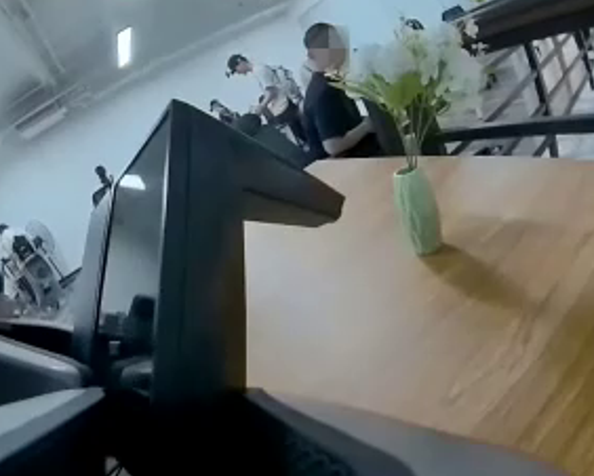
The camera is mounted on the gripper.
### How far off is point <443, 335> from whoever took this picture?
approx. 36.3 cm

### How far off is point <451, 100> from whoever took this picture?
approx. 35.2 cm

### How far off is point <458, 245> from whoever took this picture?
approx. 48.9 cm

### How far off is point <323, 325> from whoever took this picture?
approx. 45.8 cm

### How far off is point <451, 319> from whoever took this picture?
approx. 37.8 cm

